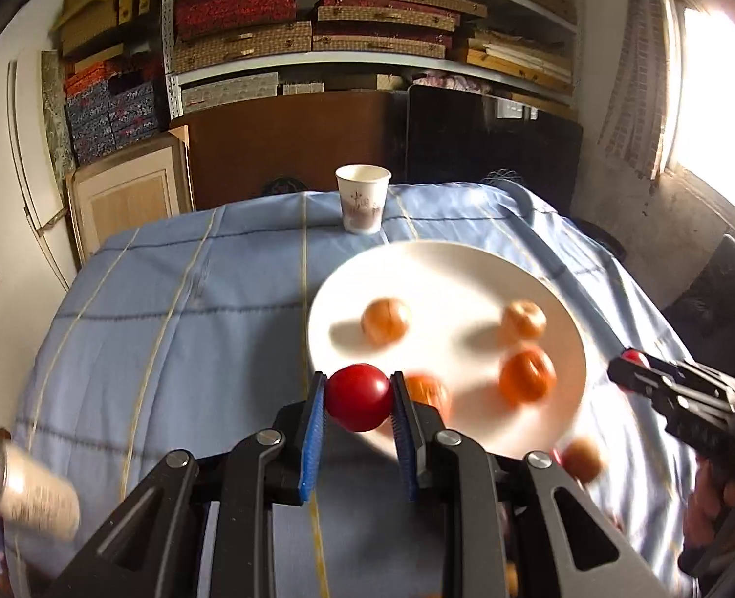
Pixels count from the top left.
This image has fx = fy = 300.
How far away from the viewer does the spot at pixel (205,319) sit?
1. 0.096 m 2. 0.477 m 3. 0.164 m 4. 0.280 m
4
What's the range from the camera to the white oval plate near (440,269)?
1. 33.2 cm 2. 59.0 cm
1
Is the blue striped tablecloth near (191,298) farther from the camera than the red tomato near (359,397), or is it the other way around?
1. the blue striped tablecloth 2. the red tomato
1
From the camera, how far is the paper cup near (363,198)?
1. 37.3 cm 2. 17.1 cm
1
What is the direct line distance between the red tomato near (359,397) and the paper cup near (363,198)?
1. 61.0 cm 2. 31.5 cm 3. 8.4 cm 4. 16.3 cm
2
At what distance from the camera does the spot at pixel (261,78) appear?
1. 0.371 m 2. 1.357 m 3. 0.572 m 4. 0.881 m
4
